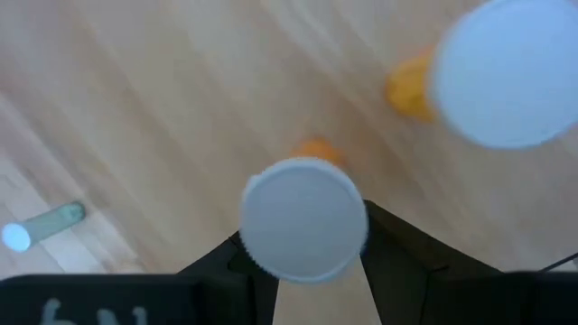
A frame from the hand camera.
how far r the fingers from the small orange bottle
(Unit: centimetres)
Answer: 5.2 cm
